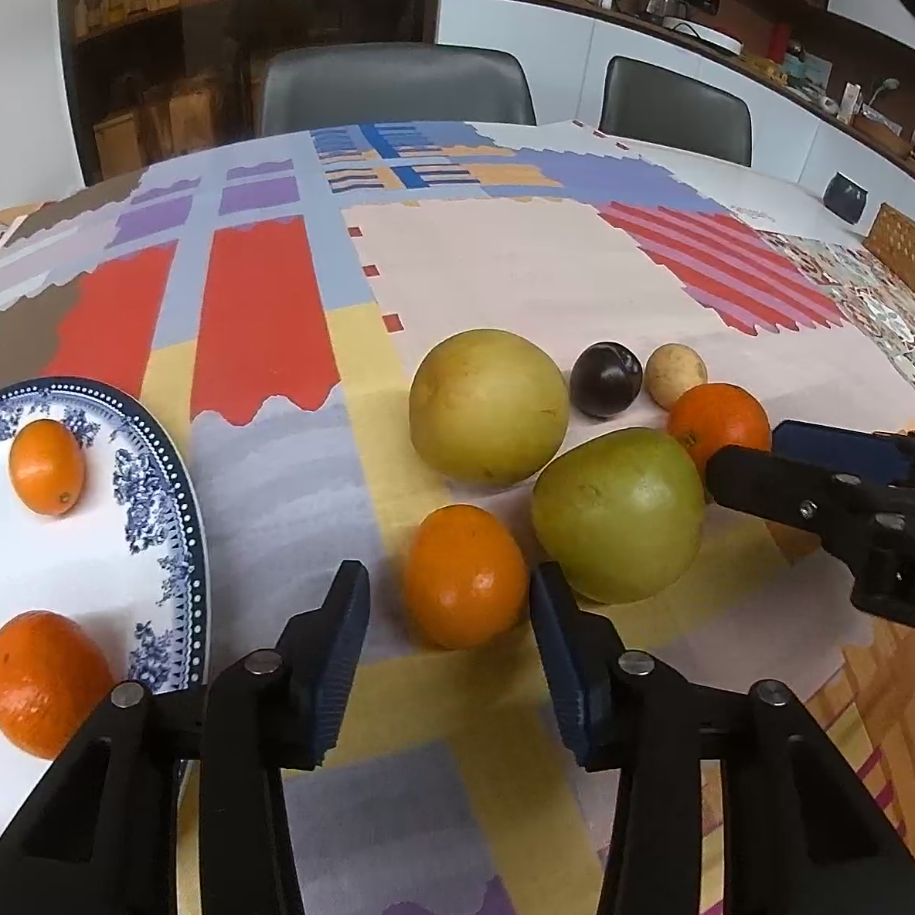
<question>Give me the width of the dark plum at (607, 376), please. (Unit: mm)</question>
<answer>25</answer>
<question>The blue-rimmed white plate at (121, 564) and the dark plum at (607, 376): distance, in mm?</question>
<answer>172</answer>
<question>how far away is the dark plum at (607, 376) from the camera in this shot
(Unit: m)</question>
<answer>0.16</answer>
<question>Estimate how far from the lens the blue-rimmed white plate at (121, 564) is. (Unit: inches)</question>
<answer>5</answer>
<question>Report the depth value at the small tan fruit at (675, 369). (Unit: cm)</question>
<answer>17</answer>
